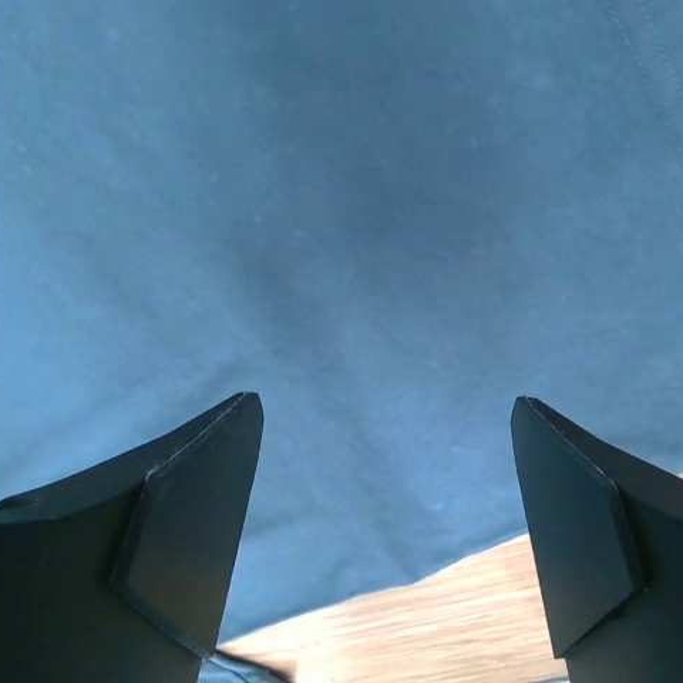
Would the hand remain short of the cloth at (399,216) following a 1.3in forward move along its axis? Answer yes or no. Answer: yes
